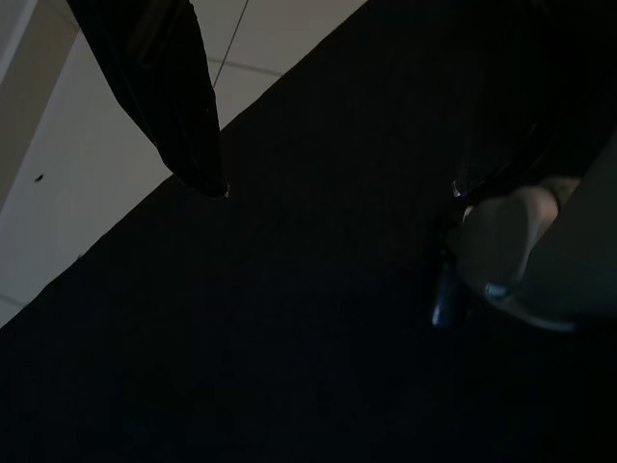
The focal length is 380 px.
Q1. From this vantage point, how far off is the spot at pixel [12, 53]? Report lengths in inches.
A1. about 28.7 inches

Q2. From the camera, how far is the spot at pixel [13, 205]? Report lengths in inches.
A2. about 30.0 inches

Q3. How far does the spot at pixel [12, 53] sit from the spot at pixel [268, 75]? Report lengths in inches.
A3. about 19.6 inches

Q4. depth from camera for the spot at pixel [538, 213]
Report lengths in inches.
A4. about 10.2 inches

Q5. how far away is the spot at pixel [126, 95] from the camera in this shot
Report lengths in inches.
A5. about 2.7 inches

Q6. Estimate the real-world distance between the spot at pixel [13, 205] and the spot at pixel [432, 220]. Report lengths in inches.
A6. about 32.0 inches

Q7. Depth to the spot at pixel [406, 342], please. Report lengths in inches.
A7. about 22.4 inches

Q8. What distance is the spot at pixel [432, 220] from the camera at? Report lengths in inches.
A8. about 23.7 inches

